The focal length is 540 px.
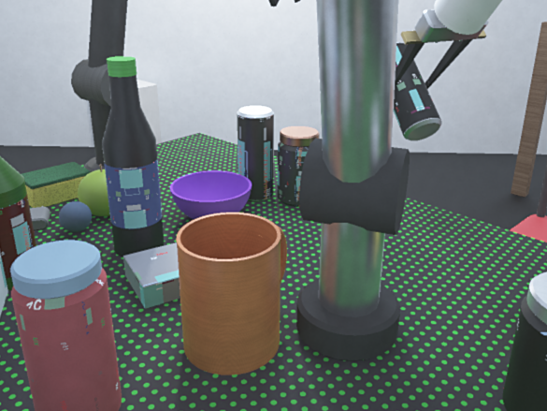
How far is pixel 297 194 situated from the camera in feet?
2.541

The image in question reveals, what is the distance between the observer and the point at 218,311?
17.67 inches

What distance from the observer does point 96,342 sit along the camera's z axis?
0.390 metres

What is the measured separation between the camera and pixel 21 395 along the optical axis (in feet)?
1.494

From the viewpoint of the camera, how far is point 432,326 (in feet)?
1.759

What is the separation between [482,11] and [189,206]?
0.416 meters

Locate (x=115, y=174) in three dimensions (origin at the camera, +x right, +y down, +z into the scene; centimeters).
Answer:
(-17.7, -3.5, 61.1)

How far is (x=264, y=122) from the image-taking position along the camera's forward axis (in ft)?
2.468

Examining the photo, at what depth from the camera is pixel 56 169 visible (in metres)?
0.816

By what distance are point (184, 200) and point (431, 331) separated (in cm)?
34.5

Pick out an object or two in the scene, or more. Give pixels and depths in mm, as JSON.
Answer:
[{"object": "bowl", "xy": [208, 191], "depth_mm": 793}, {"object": "can", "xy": [414, 103], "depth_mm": 696}, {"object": "sponge", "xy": [53, 183], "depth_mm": 781}, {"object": "jar", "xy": [292, 161], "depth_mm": 756}]

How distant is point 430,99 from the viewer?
27.73 inches

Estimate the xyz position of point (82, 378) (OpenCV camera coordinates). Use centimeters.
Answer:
(-13.4, 12.1, 39.1)

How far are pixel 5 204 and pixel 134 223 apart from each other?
0.136 m

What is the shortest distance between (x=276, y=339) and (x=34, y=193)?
453 mm
